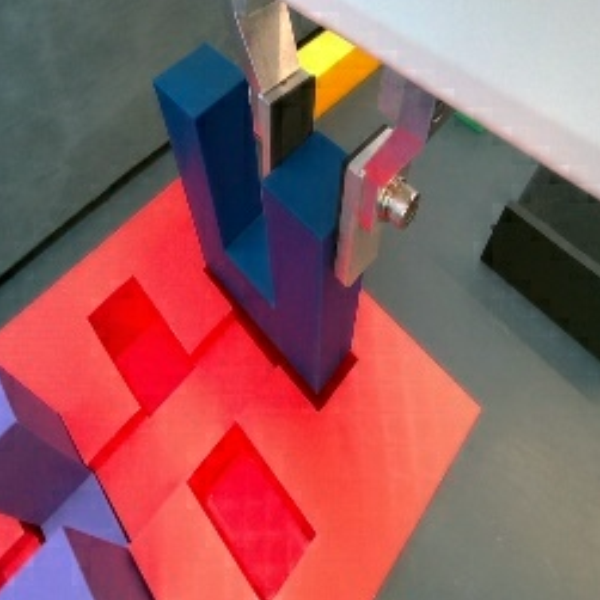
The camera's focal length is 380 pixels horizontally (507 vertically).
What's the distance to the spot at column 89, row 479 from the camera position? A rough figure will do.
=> Maybe 20 centimeters.
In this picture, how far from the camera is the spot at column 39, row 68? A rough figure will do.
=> 30 centimeters or so.
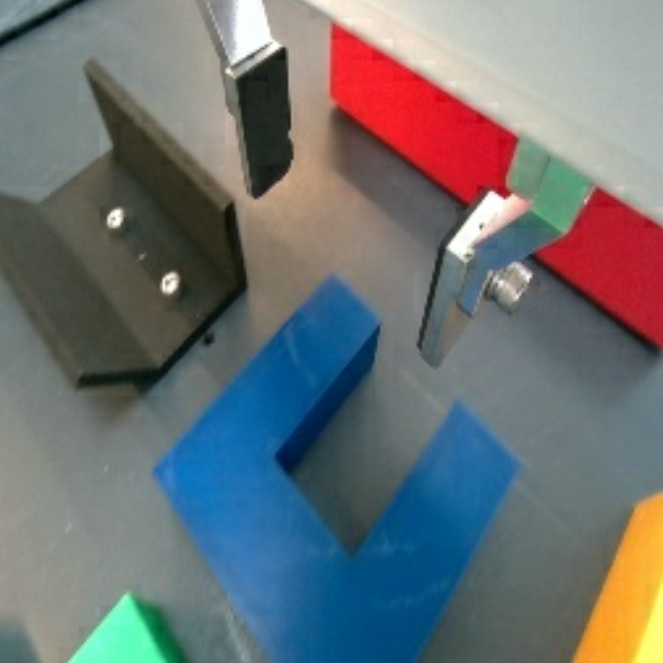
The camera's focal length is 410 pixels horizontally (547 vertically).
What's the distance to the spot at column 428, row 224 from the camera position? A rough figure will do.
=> Maybe 24 centimeters.
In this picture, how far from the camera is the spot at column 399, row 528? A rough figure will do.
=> 15 centimeters or so.
